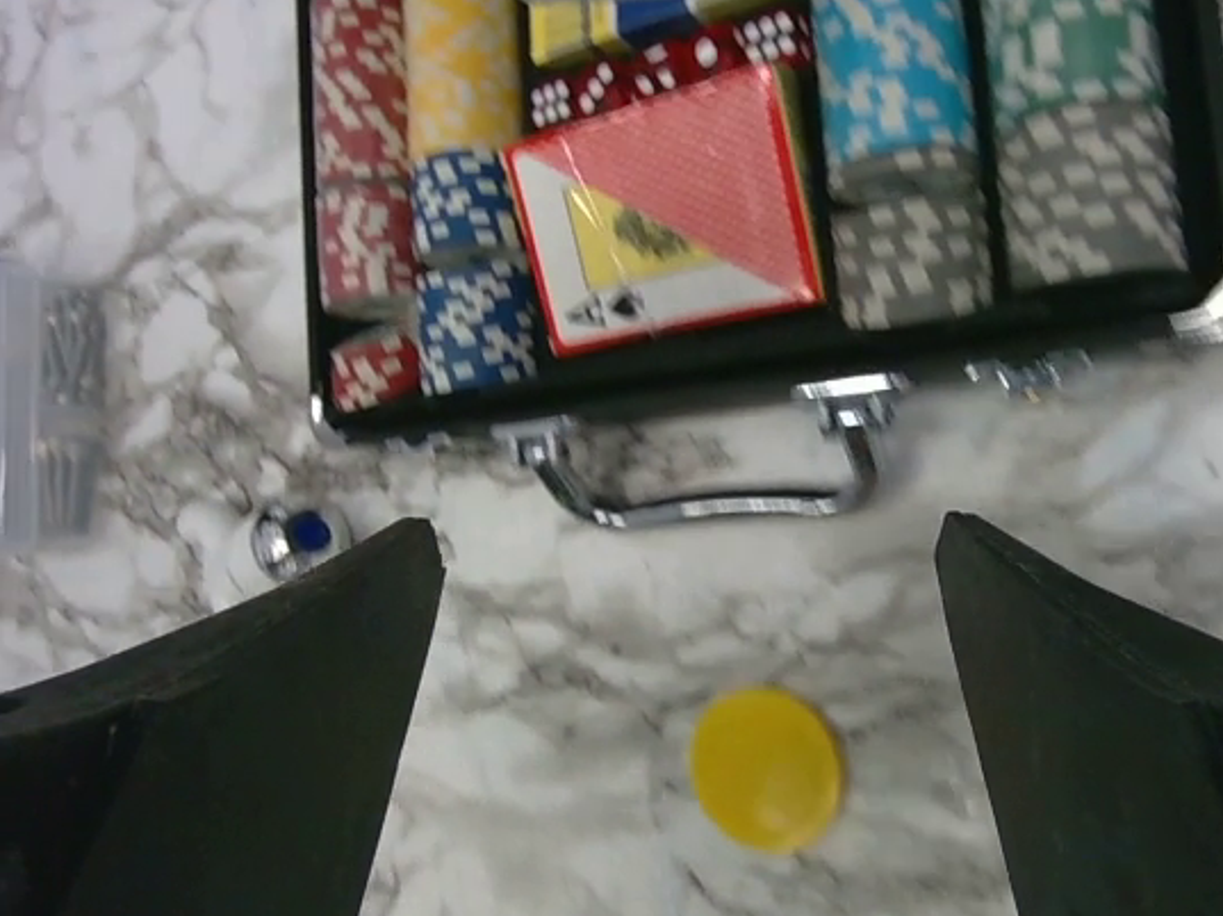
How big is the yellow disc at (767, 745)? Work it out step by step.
True span ~ 5.1 cm
Edges: (767, 684), (767, 851)
Span in the image = 851 - 684 = 167 px
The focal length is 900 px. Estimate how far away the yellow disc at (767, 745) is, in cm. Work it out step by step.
Depth = focal length * true span / span in the image = 900 * 5.1 / 167 = 27.5 cm
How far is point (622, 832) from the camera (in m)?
0.300
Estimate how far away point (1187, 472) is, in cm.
23.2
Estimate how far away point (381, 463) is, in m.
0.354
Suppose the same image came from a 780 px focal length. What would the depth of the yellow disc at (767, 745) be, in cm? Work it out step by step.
Depth = focal length * true span / span in the image = 780 * 5.1 / 167 = 23.8 cm
